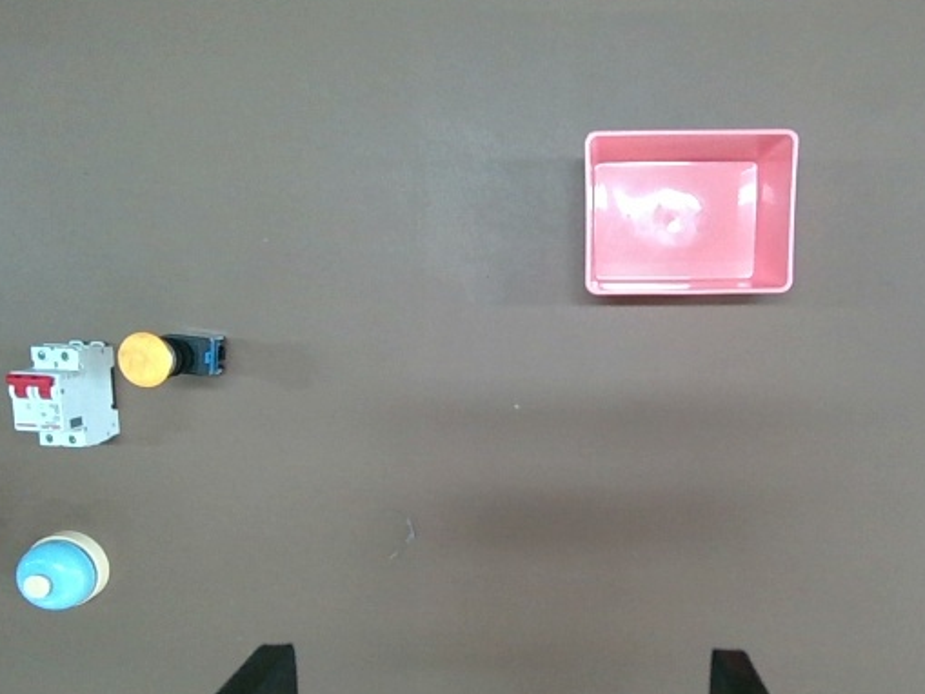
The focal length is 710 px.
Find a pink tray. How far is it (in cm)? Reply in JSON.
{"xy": [691, 208], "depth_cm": 54.3}
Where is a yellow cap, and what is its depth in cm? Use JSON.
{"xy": [146, 358], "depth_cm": 48.9}
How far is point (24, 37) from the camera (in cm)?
52.5
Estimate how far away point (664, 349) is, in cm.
56.5
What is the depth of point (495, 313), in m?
0.56
